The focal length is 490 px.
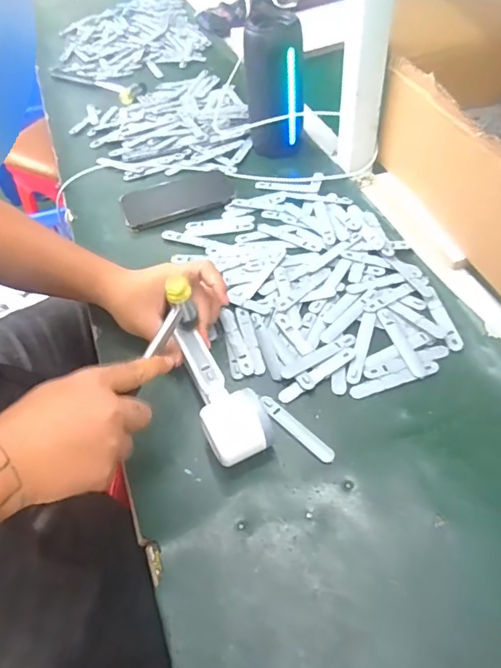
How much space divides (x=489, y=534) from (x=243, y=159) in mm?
624

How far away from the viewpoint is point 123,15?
4.045ft

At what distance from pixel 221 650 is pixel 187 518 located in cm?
10.4

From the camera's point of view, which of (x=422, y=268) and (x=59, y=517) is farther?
(x=422, y=268)

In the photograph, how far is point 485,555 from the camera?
0.399m

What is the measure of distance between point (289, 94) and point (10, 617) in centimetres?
71.1

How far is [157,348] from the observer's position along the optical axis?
468mm

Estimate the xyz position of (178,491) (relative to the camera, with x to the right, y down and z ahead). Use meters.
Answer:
(-0.067, 0.146, 0.451)

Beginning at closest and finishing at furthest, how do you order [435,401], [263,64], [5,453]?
1. [5,453]
2. [435,401]
3. [263,64]

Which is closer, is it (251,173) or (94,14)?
(251,173)

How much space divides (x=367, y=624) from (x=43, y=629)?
0.300 m

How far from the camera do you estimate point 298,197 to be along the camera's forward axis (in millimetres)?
714

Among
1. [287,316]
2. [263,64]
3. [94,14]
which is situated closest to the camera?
[287,316]

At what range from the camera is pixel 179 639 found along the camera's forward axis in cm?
37.9

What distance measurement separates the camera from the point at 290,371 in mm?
515

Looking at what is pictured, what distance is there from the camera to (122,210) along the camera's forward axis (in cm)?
71.3

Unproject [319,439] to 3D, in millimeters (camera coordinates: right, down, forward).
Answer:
(67, 102, 470)

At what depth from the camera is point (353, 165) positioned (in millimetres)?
712

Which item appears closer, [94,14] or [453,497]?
[453,497]

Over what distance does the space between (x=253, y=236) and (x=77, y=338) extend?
0.310 m

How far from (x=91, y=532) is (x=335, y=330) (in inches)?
13.12

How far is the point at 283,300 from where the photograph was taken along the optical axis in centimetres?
57.6

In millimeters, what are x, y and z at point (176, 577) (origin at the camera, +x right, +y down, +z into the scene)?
(-62, 202, 404)
